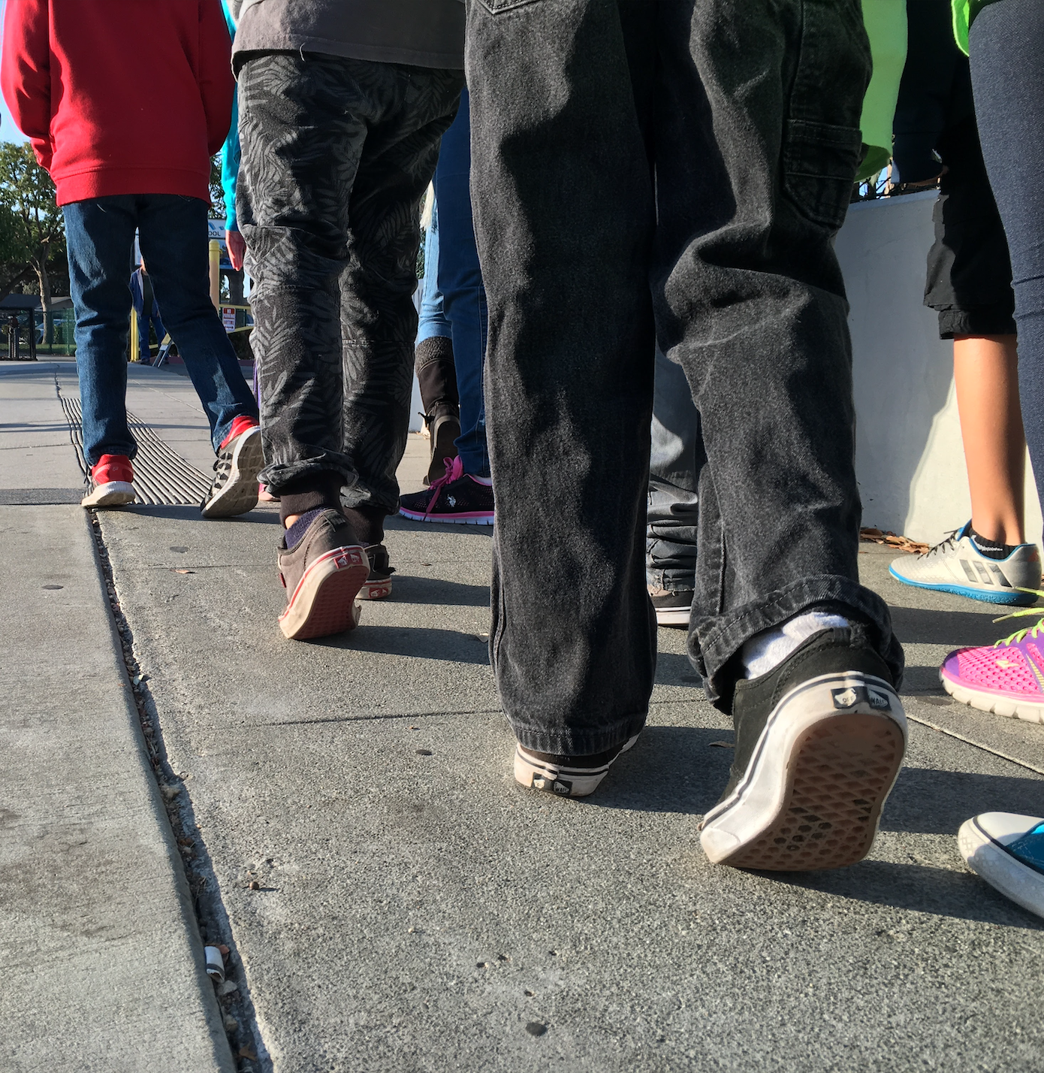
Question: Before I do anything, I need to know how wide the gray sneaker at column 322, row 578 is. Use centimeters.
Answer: 8.9 cm.

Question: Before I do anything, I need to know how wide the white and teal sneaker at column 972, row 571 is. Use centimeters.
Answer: 9.3 cm.

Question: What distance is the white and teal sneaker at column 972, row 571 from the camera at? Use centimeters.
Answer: 201.4 cm.

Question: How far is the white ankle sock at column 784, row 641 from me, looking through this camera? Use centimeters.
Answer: 114.5 cm.

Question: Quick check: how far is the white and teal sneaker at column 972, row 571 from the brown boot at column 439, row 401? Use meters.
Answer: 1.087 m.

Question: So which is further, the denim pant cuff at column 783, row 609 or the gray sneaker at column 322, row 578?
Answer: The gray sneaker.

